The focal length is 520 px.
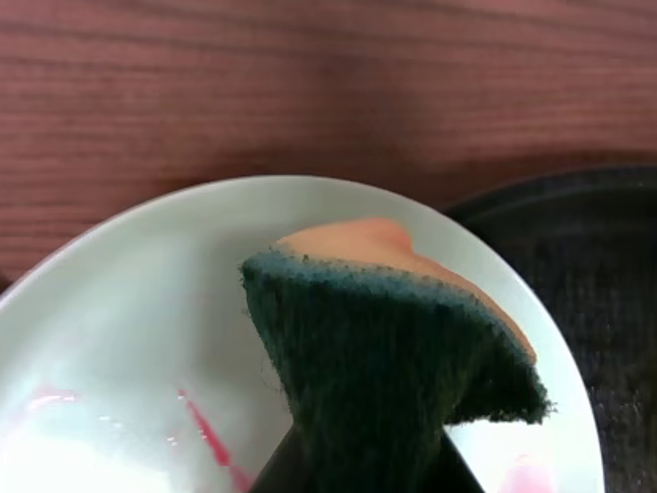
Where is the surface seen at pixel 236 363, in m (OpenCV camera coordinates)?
(-0.025, 0.032, 0.145)

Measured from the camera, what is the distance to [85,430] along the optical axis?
13.9cm

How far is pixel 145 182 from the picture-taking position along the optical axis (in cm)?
19.6

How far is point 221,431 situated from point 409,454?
8.6cm

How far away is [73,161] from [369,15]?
0.130 metres

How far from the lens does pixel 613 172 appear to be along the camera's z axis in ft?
0.601

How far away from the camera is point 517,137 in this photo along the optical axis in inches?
8.09

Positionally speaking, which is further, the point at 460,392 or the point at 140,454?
the point at 140,454

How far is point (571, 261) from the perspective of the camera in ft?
0.622

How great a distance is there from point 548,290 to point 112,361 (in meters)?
0.147

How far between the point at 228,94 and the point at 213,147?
0.023m

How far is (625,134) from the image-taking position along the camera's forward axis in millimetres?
208

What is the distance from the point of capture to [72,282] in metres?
0.135

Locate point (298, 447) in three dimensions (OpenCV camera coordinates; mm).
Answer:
(-4, 28, 72)

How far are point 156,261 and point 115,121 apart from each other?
8.7 centimetres

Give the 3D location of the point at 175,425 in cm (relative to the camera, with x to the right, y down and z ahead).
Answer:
(-4.1, 4.8, 14.2)

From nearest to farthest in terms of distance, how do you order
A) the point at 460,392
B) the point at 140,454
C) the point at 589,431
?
the point at 460,392
the point at 140,454
the point at 589,431

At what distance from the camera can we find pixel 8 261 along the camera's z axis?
0.615ft

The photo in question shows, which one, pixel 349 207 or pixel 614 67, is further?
pixel 614 67

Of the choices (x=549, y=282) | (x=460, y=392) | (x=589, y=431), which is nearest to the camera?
(x=460, y=392)

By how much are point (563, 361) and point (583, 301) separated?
3.6cm

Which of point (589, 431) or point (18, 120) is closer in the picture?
point (589, 431)

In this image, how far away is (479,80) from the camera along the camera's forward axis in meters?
0.211
